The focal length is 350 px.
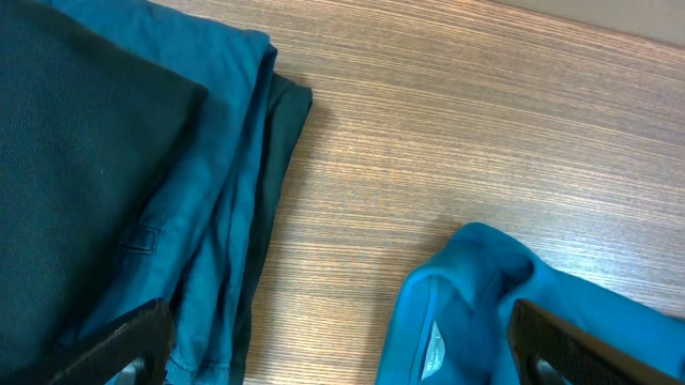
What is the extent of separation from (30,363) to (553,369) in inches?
7.78

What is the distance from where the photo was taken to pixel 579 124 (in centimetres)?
31.7

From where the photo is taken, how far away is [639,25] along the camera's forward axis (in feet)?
1.04

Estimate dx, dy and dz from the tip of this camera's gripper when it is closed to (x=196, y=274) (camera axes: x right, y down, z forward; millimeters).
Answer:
(-82, 12, 101)

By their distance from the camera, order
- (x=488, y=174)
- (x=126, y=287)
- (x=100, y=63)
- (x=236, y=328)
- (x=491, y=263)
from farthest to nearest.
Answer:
(x=488, y=174) → (x=491, y=263) → (x=236, y=328) → (x=126, y=287) → (x=100, y=63)

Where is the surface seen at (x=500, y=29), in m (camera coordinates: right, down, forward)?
(0.144, -0.151, 0.316)

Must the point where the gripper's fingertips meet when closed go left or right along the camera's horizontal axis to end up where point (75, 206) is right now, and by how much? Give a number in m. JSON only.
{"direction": "left", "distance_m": 0.115}

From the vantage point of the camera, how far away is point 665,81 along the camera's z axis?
13.09 inches

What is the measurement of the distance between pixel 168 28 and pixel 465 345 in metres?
0.30

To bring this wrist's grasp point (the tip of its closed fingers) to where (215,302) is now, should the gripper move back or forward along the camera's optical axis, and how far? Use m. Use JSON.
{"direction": "forward", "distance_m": 0.102}

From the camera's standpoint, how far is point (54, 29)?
0.485ft

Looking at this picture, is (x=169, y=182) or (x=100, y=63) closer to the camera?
(x=100, y=63)

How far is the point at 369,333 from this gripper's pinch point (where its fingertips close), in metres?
0.20

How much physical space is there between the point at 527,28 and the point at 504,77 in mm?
55

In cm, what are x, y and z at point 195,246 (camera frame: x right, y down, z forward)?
(-8.3, 3.0, 19.5)

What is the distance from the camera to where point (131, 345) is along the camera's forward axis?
0.253 ft

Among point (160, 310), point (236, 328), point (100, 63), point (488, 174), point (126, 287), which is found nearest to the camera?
point (160, 310)

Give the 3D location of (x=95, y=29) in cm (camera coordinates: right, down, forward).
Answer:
(-14.4, -9.6, 20.0)

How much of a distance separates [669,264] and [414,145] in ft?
0.86

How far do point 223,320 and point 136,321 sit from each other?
0.14 metres

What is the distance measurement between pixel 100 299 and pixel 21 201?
0.07 metres

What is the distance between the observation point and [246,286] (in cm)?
22.9

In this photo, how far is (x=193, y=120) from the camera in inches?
7.24

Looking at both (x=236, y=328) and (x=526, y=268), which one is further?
(x=526, y=268)

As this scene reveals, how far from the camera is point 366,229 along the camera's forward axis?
28.4 cm

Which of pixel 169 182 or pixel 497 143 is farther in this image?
pixel 497 143

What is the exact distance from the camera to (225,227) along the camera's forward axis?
211 mm
